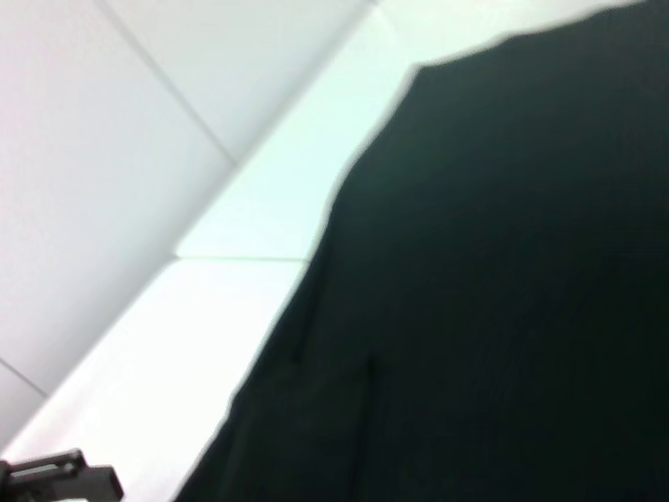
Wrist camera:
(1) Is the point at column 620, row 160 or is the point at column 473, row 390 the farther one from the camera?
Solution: The point at column 620, row 160
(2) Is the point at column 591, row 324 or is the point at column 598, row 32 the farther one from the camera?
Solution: The point at column 598, row 32
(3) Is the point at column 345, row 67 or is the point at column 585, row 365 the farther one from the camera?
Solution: The point at column 345, row 67
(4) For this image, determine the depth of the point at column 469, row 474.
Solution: 34.6cm
